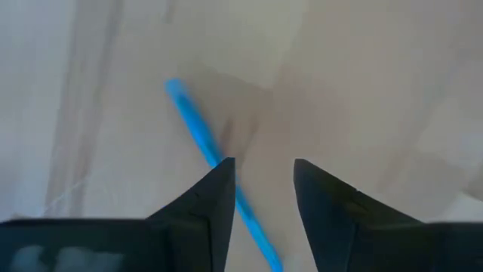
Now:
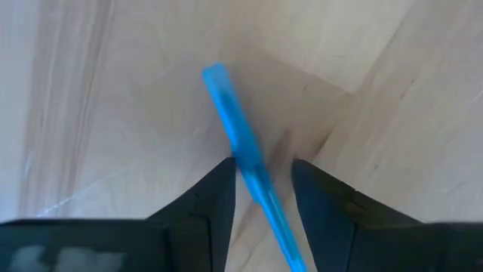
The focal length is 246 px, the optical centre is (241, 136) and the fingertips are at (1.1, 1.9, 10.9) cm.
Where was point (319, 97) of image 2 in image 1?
[246, 94]
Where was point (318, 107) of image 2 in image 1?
[246, 101]
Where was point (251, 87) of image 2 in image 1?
[201, 92]
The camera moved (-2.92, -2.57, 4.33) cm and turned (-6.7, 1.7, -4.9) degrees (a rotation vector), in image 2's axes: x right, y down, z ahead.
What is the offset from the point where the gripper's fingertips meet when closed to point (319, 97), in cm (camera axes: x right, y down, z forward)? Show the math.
In image 1: (246, 94)
Lens distortion: small
Without the rotation = (246, 94) rotated by (6.7, -1.7, 4.9) degrees = (244, 64)
Shift in x = 244 - 319 = -75 px
Pixels from centre = 244 - 241 = 3 px
Depth = (focal length * move right - pixels from centre * move ahead) / shift = (246 * (-2.92) - 3 * 4.33) / (-75) = (-718.32 - 12.99) / (-75) = -731.31 / (-75) = 9.8 cm
Right of the camera = (x - centre x) * depth / focal length = (319 - 241) * 9.8 / 246 = 3.1 cm
Down from the camera = (y - centre y) * depth / focal length = (97 - 136) * 9.8 / 246 = -1.6 cm
Offset = (right, down, depth) - fingertips = (3.1, -1.6, 9.8) - (1.1, 1.9, 10.9) = (2.0, -3.5, -1.1) cm
Would the fingertips close on that exact spot? no
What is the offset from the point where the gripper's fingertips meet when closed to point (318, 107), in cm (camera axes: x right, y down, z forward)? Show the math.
In image 1: (246, 101)
Lens distortion: small
Without the rotation = (246, 101) rotated by (6.7, -1.7, 4.9) degrees = (243, 71)
Shift in x = 243 - 318 = -75 px
Pixels from centre = 243 - 241 = 2 px
Depth = (focal length * move right - pixels from centre * move ahead) / shift = (246 * (-2.92) - 2 * 4.33) / (-75) = (-718.32 - 8.66) / (-75) = -726.98 / (-75) = 9.7 cm
Right of the camera = (x - centre x) * depth / focal length = (318 - 241) * 9.7 / 246 = 3.0 cm
Down from the camera = (y - centre y) * depth / focal length = (107 - 136) * 9.7 / 246 = -1.1 cm
Offset = (right, down, depth) - fingertips = (3.0, -1.1, 9.7) - (1.1, 1.9, 10.9) = (1.9, -3.0, -1.2) cm
Would the fingertips close on that exact spot? no
